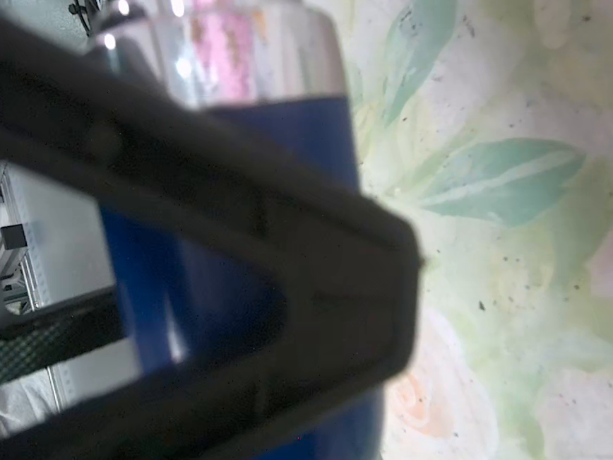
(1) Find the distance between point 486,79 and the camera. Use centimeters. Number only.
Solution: 15.3
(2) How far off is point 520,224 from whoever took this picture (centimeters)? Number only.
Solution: 15.3
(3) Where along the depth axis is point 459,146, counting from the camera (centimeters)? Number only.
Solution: 16.3
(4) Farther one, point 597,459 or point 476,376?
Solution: point 476,376
